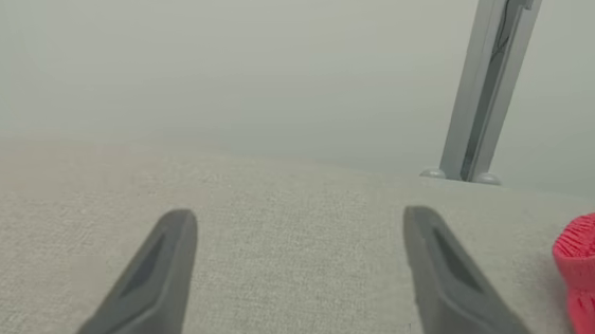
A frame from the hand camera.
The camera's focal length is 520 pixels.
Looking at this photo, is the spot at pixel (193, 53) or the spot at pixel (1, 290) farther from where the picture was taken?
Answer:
The spot at pixel (193, 53) is further.
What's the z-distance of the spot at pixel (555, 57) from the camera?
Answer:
About 25.0 inches from the camera.
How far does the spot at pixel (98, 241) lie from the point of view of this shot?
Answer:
The camera is 12.2 inches from the spot at pixel (98, 241).
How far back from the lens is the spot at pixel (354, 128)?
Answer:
Looks like 28.0 inches.
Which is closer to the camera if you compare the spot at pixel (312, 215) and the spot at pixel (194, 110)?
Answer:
The spot at pixel (312, 215) sits closer.
